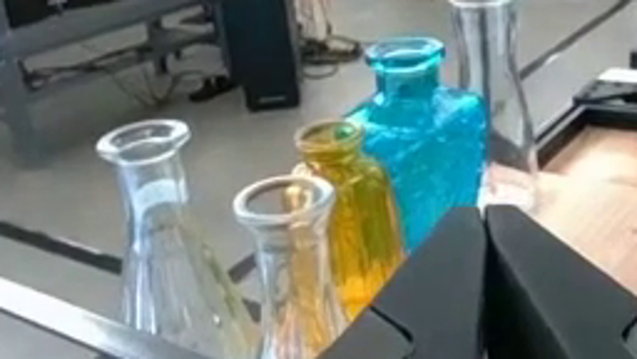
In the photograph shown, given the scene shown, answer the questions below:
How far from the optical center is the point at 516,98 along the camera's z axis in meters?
0.520

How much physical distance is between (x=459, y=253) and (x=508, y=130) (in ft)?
1.505

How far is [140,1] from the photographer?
3.690 m

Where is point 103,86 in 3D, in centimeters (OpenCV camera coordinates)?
(-109.3, -49.1, 428.6)

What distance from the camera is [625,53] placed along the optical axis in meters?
3.565

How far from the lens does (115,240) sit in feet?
8.741

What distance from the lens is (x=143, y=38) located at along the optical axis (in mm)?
4364

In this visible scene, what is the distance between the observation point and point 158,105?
3.927 m

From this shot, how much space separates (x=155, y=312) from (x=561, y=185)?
32.4 cm

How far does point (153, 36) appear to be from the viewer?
4028 mm

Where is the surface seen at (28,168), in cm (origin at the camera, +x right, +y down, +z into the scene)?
(-114.5, -5.5, 339.1)

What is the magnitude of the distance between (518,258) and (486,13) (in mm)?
428

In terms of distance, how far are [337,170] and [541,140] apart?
1.232ft

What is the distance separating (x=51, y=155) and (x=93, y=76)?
1.647ft

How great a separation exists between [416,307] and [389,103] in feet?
1.235

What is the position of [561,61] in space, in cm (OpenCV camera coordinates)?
(111.8, -54.2, 358.1)

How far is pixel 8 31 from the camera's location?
3374 mm

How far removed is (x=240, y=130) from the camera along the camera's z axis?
3457 millimetres
